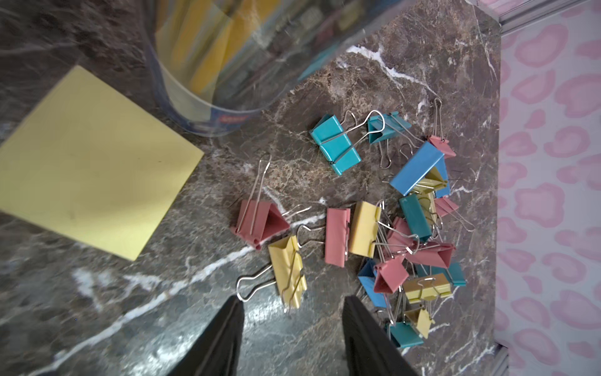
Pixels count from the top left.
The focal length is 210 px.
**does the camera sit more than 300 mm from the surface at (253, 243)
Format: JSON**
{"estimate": false}

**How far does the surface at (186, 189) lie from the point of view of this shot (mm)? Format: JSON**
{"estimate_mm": 148}

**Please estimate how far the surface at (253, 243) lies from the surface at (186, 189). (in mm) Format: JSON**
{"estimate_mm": 65}

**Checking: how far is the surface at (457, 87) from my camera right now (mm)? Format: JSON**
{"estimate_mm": 341}

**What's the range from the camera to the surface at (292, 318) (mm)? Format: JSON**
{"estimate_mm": 198}

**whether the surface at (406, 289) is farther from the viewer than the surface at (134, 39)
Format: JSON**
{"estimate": true}

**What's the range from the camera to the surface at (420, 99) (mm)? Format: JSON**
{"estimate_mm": 288}

